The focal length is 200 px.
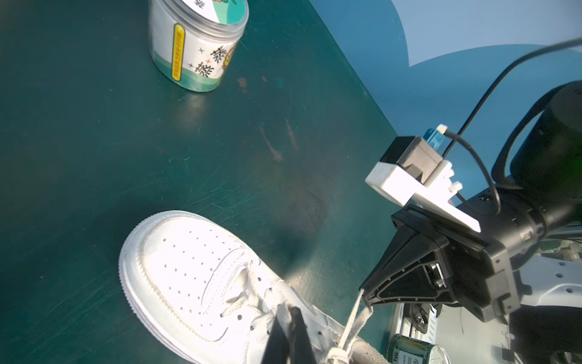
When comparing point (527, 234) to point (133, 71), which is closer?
point (527, 234)

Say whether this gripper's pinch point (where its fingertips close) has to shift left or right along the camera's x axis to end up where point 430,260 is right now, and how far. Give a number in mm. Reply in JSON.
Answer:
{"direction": "right", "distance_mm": 128}

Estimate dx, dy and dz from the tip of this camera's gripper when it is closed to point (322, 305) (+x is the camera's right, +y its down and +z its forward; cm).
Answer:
(4.8, 8.2, 18.4)

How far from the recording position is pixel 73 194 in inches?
6.46

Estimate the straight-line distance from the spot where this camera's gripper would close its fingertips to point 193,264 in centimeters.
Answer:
9.1

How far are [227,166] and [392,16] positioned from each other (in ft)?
1.376

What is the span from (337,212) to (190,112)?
9.51 inches

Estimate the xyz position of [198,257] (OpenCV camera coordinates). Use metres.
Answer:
(-0.067, 0.041, 0.155)

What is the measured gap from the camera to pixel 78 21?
0.189 m

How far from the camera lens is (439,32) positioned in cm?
37.7

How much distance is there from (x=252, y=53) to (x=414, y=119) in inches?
16.17

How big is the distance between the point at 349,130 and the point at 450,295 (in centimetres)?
29.6

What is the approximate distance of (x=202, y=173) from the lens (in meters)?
0.224

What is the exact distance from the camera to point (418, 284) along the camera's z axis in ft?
0.645

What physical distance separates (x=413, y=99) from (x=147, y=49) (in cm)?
50.8

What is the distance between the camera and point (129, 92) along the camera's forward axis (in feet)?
0.657

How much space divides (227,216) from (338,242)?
177mm

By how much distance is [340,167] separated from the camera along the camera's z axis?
359 mm

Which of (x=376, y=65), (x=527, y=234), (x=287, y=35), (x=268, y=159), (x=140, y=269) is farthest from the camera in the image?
(x=376, y=65)

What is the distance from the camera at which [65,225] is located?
15.8 cm

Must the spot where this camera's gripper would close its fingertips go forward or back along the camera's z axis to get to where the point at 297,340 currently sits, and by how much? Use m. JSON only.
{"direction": "back", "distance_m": 0.020}

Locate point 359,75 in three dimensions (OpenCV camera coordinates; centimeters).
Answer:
(16.6, -26.8, 47.3)

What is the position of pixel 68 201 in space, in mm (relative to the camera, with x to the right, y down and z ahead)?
(-173, 0, 162)

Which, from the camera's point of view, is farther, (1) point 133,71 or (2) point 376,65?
(2) point 376,65

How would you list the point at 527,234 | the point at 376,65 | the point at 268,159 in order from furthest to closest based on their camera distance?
1. the point at 376,65
2. the point at 268,159
3. the point at 527,234

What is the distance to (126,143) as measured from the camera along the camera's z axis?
7.50 inches

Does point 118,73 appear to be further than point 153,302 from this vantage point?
Yes
